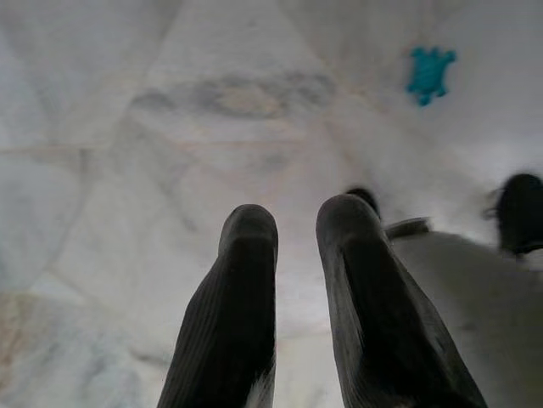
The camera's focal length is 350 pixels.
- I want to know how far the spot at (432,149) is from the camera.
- Looking through the camera, the spot at (432,149) is about 0.58m away.
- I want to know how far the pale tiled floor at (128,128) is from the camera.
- Looking through the camera, the pale tiled floor at (128,128) is about 0.66m away.
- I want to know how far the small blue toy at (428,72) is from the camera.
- Looking through the camera, the small blue toy at (428,72) is about 0.54m away.
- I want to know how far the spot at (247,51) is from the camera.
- Looking through the camera, the spot at (247,51) is about 0.60m away.
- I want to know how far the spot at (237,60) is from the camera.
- Looking through the camera, the spot at (237,60) is about 0.61m away.
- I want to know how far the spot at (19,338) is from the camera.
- Looking through the camera, the spot at (19,338) is about 0.79m away.
